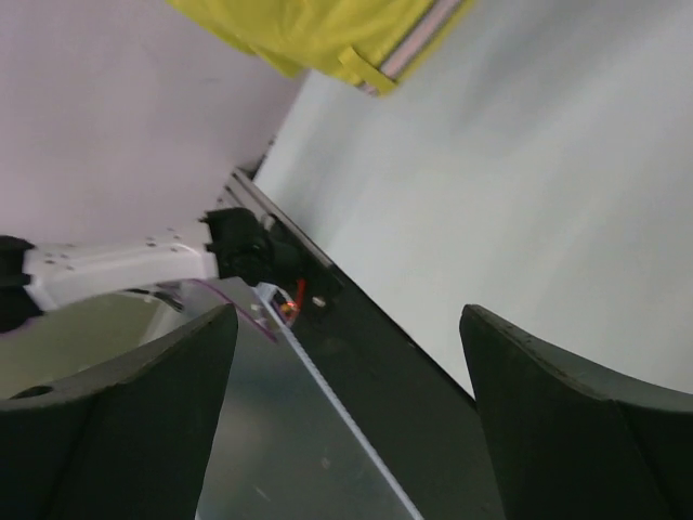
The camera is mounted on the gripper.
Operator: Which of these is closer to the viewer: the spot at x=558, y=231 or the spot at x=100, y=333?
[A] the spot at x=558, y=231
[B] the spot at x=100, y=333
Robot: [A] the spot at x=558, y=231
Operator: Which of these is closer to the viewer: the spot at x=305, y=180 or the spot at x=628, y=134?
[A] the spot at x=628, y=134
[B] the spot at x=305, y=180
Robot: [A] the spot at x=628, y=134
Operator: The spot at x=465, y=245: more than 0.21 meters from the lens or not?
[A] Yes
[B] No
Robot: [A] Yes
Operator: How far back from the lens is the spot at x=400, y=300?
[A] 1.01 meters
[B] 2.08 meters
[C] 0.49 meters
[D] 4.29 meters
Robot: [C] 0.49 meters
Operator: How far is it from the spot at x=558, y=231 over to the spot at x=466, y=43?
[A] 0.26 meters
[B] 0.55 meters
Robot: [A] 0.26 meters
